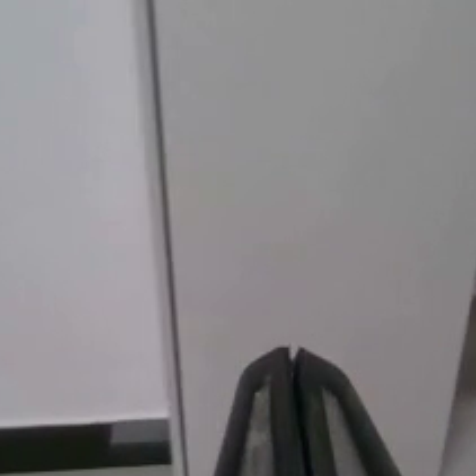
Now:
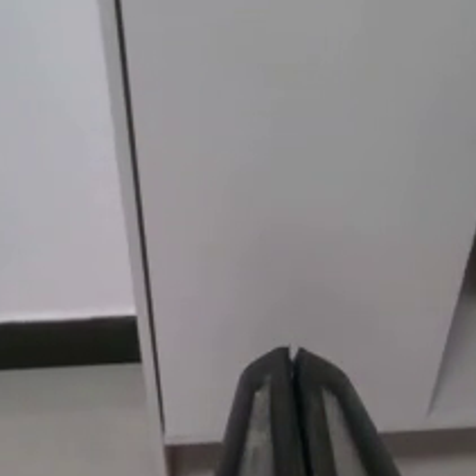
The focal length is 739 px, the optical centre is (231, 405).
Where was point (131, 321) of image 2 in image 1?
[156, 423]
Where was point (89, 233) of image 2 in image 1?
[119, 342]
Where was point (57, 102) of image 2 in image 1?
[96, 228]
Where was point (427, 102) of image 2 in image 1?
[418, 215]
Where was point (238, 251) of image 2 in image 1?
[259, 344]
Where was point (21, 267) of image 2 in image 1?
[57, 374]
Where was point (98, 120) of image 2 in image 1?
[131, 243]
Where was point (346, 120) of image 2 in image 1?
[350, 230]
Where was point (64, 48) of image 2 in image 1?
[104, 183]
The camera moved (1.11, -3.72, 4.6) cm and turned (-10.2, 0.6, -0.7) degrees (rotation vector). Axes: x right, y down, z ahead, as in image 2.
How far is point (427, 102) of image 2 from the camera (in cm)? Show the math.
In image 1: (418, 215)
Lens distortion: small
Corrected for the turn = (418, 215) rotated by (10.2, -0.6, 0.7) degrees = (425, 70)
Disparity in y = 70 − 102 = -32 px
Pixels from centre = 70 − 405 = -335 px
Depth = (focal length × move down − pixels from centre × move ahead) / disparity = (739 × (-3.72) − (-335) × 4.6) / (-32) = (-2749.08 − (-1541)) / (-32) = -1208.08 / (-32) = 37.8 cm
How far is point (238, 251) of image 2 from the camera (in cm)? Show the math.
In image 1: (259, 344)
Lens distortion: small
Corrected for the turn = (259, 344) rotated by (10.2, -0.6, 0.7) degrees = (254, 208)
Disparity in y = 208 − 251 = -43 px
Pixels from centre = 208 − 405 = -197 px
Depth = (focal length × move down − pixels from centre × move ahead) / disparity = (739 × (-3.72) − (-197) × 4.6) / (-43) = (-2749.08 − (-906.2)) / (-43) = -1842.88 / (-43) = 42.9 cm
